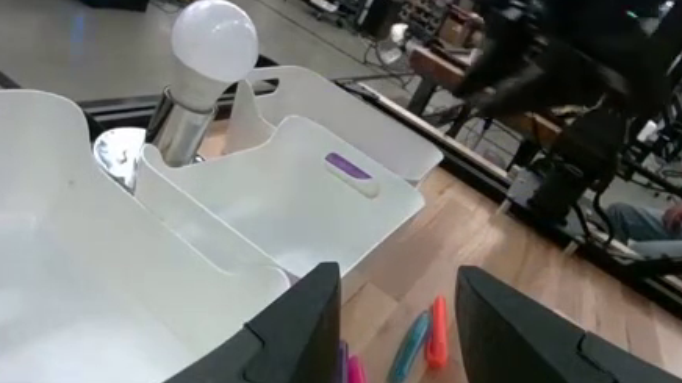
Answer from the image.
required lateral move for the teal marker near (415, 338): Right.
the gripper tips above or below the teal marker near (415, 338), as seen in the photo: Above.
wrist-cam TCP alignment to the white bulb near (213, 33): 11 cm to the left, then 5 cm up.
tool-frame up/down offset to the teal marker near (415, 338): 17 cm down.
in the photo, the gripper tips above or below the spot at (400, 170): Below.
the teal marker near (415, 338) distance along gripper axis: 23 cm.
